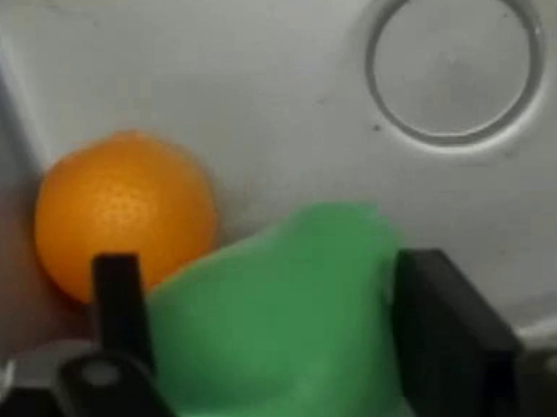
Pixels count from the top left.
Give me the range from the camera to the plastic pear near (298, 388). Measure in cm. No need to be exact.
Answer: 14
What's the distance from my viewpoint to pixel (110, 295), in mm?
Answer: 147
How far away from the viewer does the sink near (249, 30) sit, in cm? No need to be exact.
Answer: 24
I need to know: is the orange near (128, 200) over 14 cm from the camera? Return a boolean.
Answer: true
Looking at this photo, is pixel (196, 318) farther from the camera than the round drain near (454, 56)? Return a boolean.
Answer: false
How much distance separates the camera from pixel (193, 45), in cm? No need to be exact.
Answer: 24
